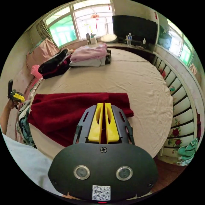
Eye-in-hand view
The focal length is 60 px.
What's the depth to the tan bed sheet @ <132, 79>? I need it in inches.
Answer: 13.2 in.
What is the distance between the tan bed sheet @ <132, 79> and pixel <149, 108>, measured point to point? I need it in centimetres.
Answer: 20.5 cm.
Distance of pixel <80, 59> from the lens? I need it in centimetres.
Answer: 40.0 cm.
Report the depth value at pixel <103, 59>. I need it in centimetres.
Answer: 39.4 cm.
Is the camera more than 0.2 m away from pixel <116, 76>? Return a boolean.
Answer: True
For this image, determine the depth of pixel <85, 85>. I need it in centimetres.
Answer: 34.0 cm.
